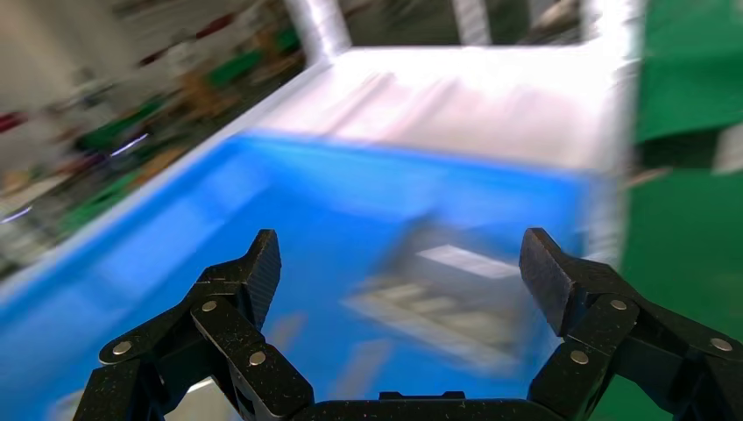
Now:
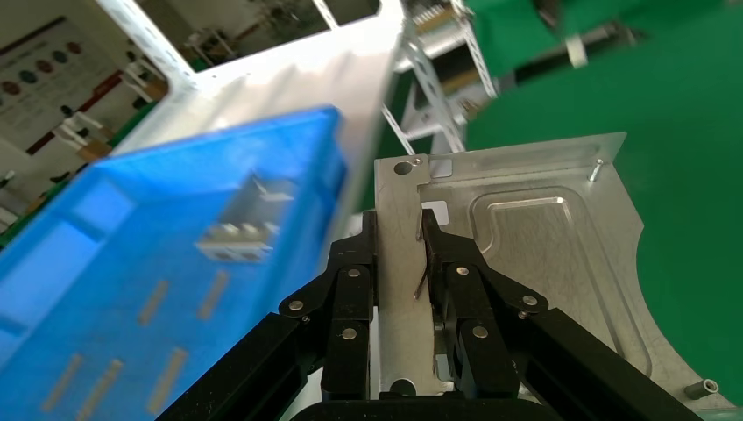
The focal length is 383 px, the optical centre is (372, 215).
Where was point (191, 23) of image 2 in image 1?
out of view
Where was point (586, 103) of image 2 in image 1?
out of view
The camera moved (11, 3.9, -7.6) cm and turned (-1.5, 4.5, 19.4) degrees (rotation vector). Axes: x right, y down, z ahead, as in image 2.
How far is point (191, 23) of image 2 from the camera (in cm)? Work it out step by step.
In image 1: out of view, so can't triangulate
Depth by eye ≈ 476.6 cm
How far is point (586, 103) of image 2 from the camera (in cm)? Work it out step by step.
In image 1: out of view, so can't triangulate
Depth by eye ≈ 68.5 cm
